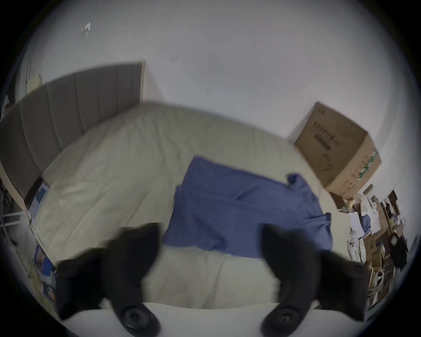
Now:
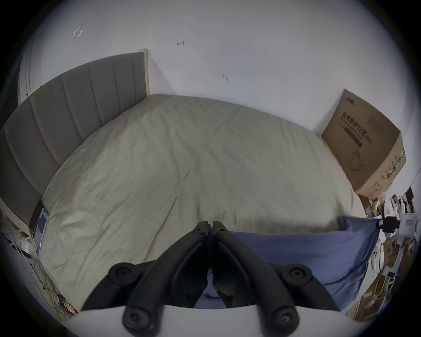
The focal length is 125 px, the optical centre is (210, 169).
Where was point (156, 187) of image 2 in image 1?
[147, 167]
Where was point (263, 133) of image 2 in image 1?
[235, 137]
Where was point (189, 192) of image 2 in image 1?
[171, 171]
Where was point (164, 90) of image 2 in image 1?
[155, 98]
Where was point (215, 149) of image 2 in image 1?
[193, 145]
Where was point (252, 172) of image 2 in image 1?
[220, 162]
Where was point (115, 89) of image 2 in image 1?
[115, 92]
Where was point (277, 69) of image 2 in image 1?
[254, 85]
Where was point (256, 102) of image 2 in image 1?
[234, 113]
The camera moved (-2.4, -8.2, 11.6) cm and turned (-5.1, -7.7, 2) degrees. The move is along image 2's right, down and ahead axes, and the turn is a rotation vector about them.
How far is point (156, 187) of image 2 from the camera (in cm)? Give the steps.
Same point in image 1: (147, 167)
Lens distortion: too large to triangulate
Depth ≈ 28.9 cm
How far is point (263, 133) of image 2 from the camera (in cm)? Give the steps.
Same point in image 1: (235, 137)
Lens distortion: too large to triangulate
Depth ≈ 54.7 cm
